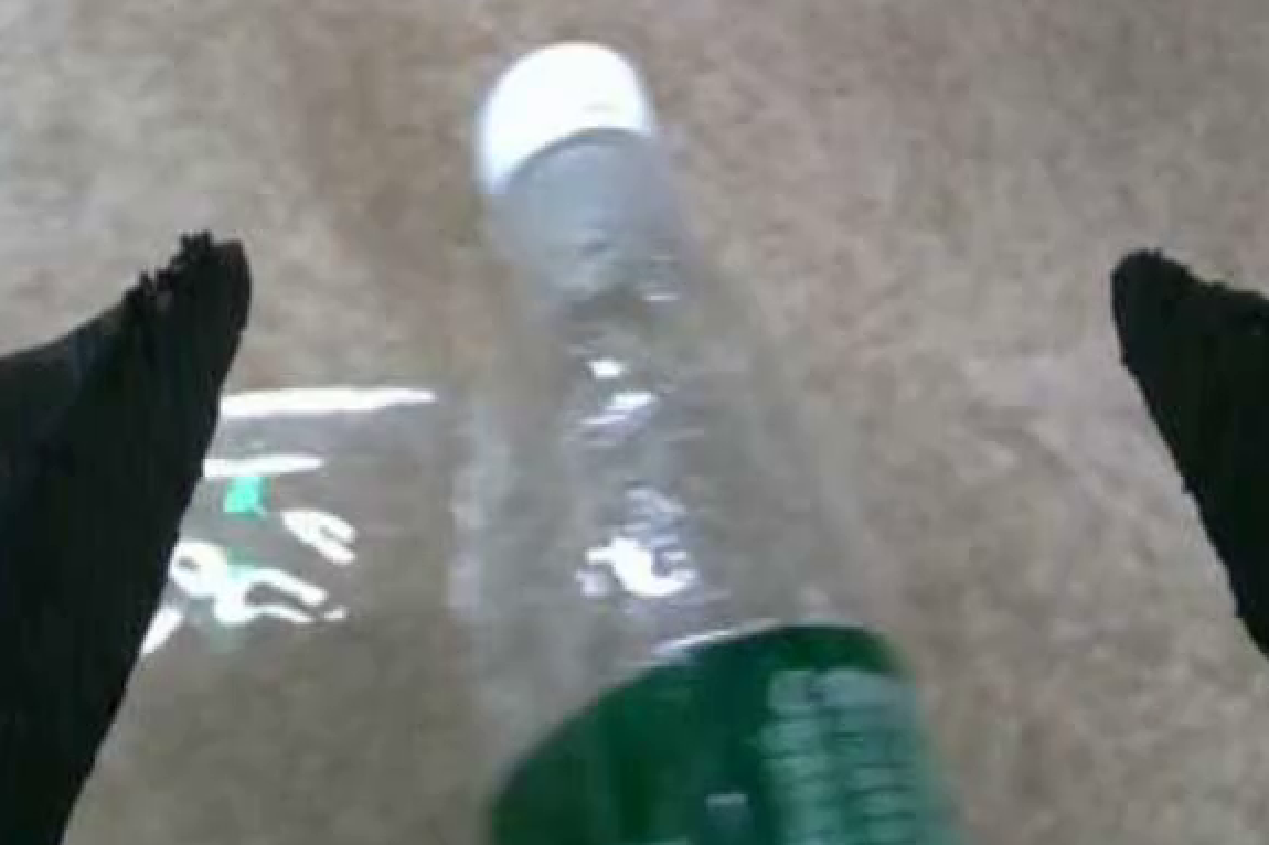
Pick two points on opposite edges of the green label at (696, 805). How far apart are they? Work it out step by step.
True size: about 5.4 cm
Edges: (492, 810), (940, 801)
Apparent size = sqrt((940 - 492)^2 + (810 - 801)^2) = 448 px
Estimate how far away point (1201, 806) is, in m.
0.190
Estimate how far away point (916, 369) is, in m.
0.225
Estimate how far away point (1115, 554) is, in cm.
21.2
